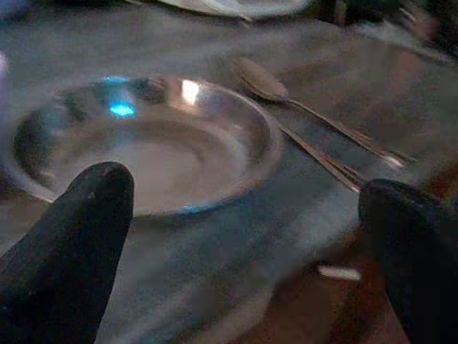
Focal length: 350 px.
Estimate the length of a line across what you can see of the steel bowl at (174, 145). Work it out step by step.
Real span ≈ 15.5 cm
Opposite edges: (2, 150), (282, 142)
Span in pixels = √((282 - 2)² + (150 - 142)²) = 280 px
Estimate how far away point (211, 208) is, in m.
0.195
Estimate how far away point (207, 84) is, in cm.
26.6
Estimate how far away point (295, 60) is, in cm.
42.6
